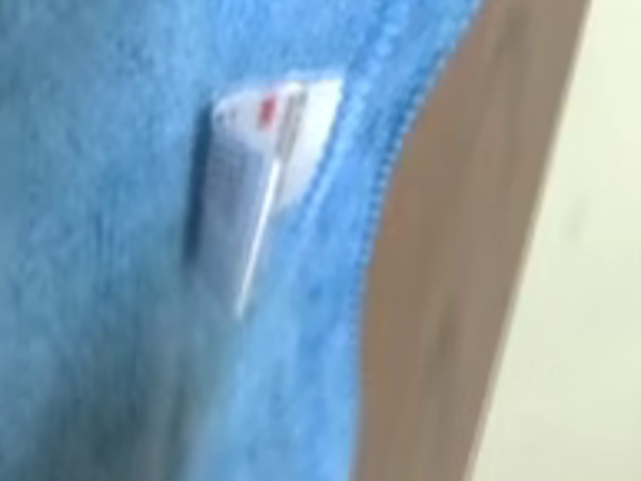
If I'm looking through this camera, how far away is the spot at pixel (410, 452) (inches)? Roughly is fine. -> About 15 in.
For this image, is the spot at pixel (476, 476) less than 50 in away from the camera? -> Yes
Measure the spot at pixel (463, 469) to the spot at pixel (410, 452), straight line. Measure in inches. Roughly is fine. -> Straight line: 5 in.
